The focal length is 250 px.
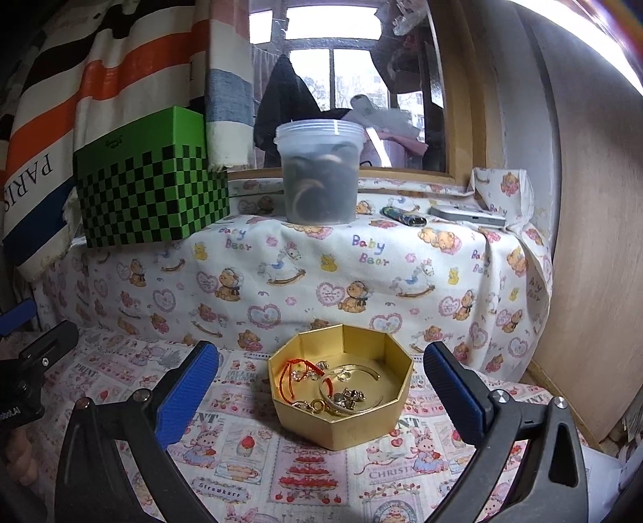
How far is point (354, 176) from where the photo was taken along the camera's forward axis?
233 mm

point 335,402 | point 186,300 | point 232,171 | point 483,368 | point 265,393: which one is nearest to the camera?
point 335,402

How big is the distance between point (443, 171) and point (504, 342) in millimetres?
293

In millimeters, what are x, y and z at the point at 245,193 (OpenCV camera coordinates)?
(-105, -108, 317)

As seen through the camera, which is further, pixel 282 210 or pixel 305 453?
pixel 282 210

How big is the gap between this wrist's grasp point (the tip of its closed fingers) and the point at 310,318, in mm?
125

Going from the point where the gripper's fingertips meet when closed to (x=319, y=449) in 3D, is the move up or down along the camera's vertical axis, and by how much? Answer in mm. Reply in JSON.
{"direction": "down", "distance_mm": 98}

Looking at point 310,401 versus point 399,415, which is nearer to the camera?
point 399,415

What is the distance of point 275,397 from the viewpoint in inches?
6.49

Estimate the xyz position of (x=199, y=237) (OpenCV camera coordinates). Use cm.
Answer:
(-12.3, -3.5, 22.7)

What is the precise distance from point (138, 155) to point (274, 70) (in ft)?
1.76

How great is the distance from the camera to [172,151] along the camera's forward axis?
0.17 meters

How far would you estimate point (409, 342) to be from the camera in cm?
26.4

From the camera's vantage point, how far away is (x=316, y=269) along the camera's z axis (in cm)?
23.6

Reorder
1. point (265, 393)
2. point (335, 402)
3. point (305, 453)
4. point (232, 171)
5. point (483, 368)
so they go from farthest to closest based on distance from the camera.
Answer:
point (232, 171)
point (483, 368)
point (265, 393)
point (335, 402)
point (305, 453)

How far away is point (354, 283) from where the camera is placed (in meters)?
0.24

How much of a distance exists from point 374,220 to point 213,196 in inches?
7.46

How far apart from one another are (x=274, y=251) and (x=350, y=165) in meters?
0.11

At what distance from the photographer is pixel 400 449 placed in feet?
0.47

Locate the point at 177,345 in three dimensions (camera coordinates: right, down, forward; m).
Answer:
(-0.182, 0.093, 0.263)

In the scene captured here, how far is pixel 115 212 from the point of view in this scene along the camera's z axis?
0.19 meters

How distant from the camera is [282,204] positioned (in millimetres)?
317

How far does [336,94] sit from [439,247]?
1.38 meters

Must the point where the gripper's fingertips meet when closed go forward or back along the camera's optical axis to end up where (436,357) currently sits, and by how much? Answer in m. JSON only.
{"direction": "back", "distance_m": 0.044}

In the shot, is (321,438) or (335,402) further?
(335,402)

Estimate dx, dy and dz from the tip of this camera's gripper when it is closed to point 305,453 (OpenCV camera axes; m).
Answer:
(-0.013, 0.099, 0.019)

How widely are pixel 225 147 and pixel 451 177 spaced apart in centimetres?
33.7
